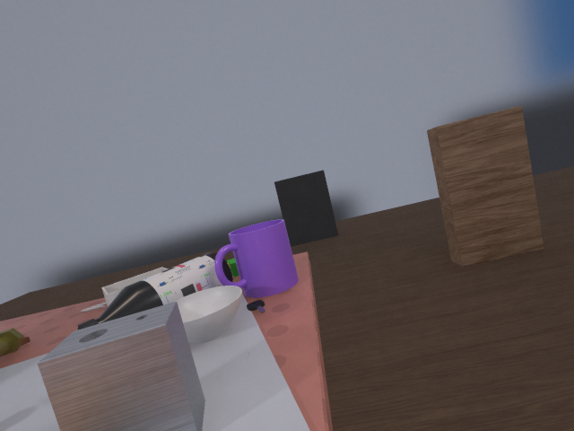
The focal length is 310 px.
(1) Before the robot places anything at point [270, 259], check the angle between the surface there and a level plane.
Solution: 90 degrees
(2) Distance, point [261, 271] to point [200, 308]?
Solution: 8.9 cm
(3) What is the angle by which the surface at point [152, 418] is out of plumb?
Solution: 0 degrees
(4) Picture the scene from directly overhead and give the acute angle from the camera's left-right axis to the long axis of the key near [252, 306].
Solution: 66 degrees
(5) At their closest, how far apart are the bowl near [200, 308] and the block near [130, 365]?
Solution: 6.8 cm
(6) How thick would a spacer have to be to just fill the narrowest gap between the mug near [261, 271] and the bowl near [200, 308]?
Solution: 2.0 cm
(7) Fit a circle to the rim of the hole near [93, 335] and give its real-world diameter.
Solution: 1.6 cm
